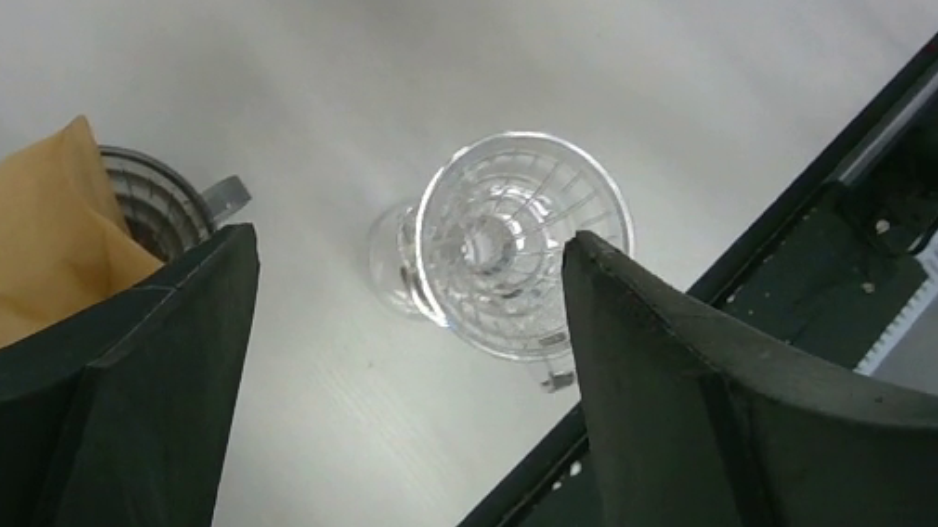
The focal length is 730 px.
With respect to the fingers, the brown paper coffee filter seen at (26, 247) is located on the left.
